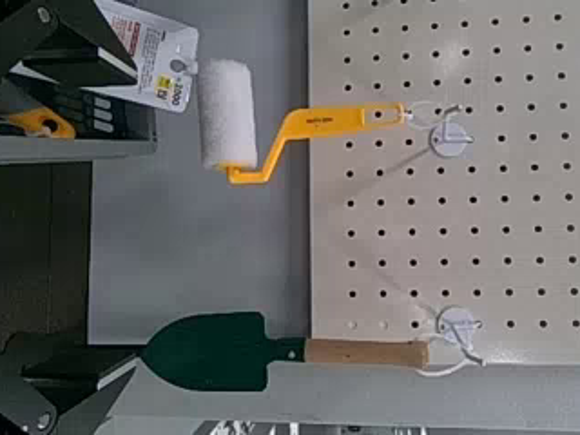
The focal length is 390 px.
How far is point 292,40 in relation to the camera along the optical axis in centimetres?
43.6

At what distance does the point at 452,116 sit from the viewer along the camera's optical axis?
1.203 ft

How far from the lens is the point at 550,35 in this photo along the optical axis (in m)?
0.355

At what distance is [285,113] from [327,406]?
316 mm

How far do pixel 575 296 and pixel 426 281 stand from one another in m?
0.134

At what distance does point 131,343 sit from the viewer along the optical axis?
1.474 ft

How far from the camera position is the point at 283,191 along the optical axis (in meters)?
0.426

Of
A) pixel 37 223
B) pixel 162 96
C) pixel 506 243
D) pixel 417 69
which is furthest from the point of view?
pixel 37 223

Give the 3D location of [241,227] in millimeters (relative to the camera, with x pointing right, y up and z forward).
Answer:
(-51, -11, 432)

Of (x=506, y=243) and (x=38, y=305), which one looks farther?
(x=38, y=305)

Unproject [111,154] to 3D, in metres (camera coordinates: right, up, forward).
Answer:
(-0.120, 0.042, 0.275)

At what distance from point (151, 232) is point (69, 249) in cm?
8.8

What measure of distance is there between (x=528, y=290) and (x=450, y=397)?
13.5 cm

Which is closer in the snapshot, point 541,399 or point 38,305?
point 541,399

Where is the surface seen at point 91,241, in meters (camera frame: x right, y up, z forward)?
(-0.226, -0.028, 0.468)

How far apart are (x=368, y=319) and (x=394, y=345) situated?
86 millimetres

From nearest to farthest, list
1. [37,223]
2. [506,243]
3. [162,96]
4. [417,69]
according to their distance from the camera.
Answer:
[162,96]
[506,243]
[417,69]
[37,223]

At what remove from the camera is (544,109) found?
351 mm

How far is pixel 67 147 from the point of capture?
0.774 feet

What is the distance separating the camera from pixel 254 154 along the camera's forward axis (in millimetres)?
308

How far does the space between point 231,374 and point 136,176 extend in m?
0.265

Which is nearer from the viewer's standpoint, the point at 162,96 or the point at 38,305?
the point at 162,96

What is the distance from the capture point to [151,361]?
1.021ft
